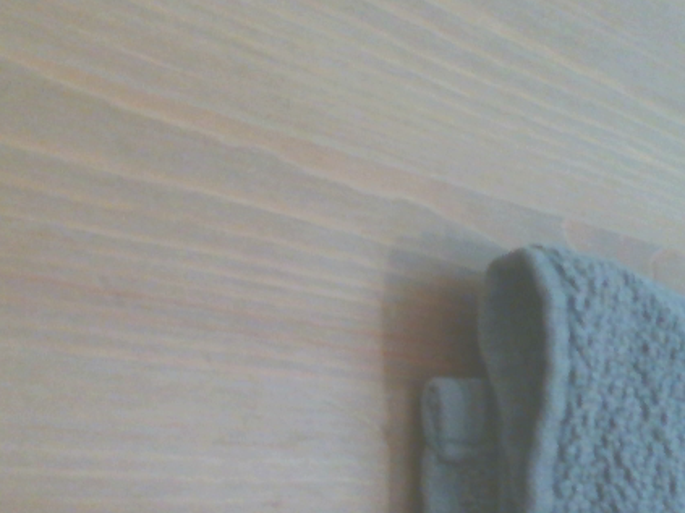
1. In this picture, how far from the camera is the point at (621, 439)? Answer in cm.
20.3 centimetres
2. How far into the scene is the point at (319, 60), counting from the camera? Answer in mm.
198 millimetres
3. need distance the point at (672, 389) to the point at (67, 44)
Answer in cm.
14.8 centimetres
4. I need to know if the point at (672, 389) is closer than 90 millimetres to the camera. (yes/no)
No
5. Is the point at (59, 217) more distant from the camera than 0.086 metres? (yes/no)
Yes
